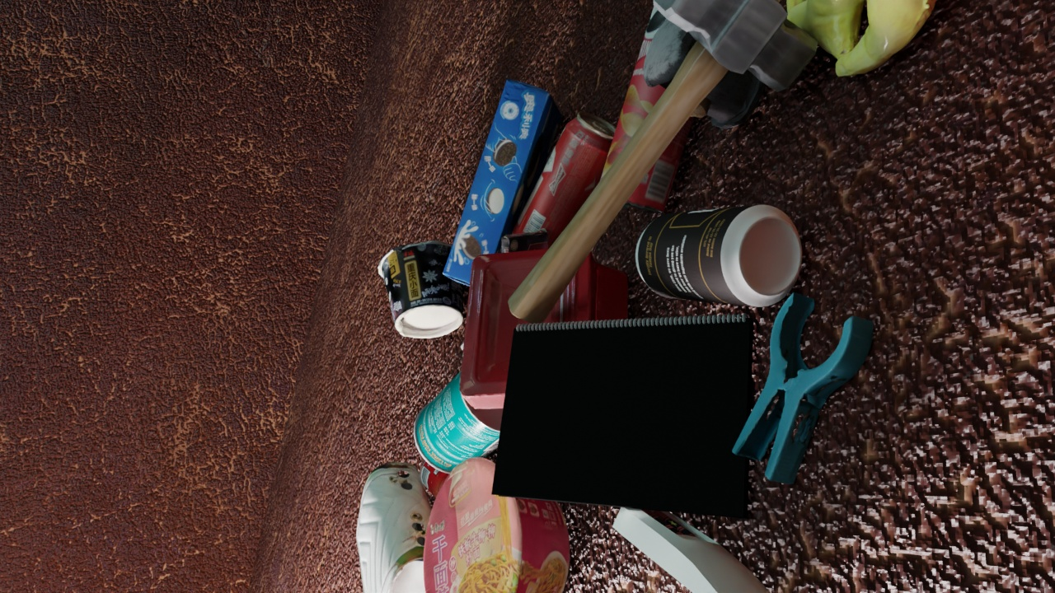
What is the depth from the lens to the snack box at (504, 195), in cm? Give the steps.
Opposite edges: (536, 87), (467, 285)
Real size across the line of sight ≈ 26.2 cm
Size in the image = √((536 − 467)² + (285 − 87)²) = 210 px
Focal length ≈ 760 px
Distance from the camera = focal length × real size ÷ size in the image = 760 × 26.2 ÷ 210 = 94.8 cm
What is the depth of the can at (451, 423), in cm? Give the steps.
Opposite edges: (443, 387), (489, 453)
Real size across the line of sight ≈ 9.5 cm
Size in the image = √((489 − 443)² + (453 − 387)²) = 80 px
Distance from the camera = focal length × real size ÷ size in the image = 760 × 9.5 ÷ 80 = 90.2 cm
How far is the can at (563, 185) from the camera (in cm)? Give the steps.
Opposite edges: (597, 117), (540, 231)
Real size across the line of sight ≈ 14.7 cm
Size in the image = √((597 − 540)² + (231 − 117)²) = 127 px
Distance from the camera = focal length × real size ÷ size in the image = 760 × 14.7 ÷ 127 = 88.0 cm
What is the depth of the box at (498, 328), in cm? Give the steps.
Opposite edges: (466, 316), (626, 316)
Real size across the line of sight ≈ 16.0 cm
Size in the image = 626 − 466 = 160 px
Distance from the camera = focal length × real size ÷ size in the image = 760 × 16.0 ÷ 160 = 76.0 cm
